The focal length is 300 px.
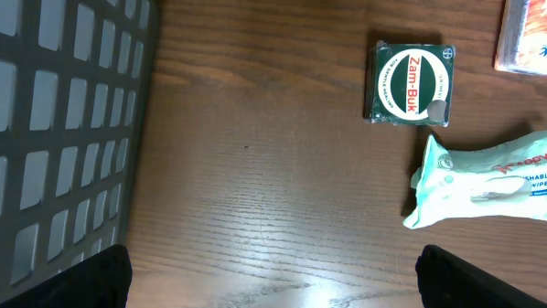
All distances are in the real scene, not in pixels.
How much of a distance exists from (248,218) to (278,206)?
31 mm

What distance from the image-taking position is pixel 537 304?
0.059 metres

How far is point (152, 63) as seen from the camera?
26.7 cm

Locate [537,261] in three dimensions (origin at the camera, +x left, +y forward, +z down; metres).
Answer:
(-0.239, 0.268, 0.098)

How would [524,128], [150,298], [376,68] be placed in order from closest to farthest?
[376,68] < [524,128] < [150,298]

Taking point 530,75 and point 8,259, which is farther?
point 530,75

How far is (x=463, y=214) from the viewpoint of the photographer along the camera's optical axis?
0.238 meters

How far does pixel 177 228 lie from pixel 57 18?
20.0cm

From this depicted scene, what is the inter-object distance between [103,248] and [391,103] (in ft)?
0.829

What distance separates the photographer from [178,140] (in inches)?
10.80

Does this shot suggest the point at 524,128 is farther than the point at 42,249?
Yes

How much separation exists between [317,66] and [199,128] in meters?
0.120

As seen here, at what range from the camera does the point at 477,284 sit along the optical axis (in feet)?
0.220

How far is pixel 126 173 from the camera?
0.254 metres

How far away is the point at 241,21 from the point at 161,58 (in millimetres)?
79

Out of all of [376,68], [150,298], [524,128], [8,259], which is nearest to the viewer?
[8,259]

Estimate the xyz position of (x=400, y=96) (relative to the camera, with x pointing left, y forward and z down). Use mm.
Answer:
(-100, 235, -45)

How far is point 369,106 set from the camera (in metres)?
0.248

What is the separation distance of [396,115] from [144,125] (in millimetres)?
222

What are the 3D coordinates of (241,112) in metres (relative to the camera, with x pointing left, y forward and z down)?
(0.029, 0.269, -0.037)

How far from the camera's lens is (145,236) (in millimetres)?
285

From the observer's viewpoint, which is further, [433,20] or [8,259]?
[433,20]

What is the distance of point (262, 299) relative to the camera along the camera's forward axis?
284 millimetres
